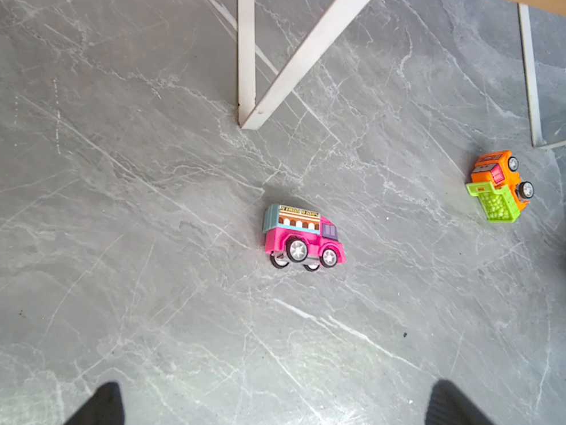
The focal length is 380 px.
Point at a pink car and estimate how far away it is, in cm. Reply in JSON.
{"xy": [302, 237], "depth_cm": 23.2}
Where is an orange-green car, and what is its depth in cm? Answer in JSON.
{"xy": [504, 192], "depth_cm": 30.0}
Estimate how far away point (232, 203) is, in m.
0.247
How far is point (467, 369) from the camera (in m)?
0.295
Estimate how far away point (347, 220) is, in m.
0.276
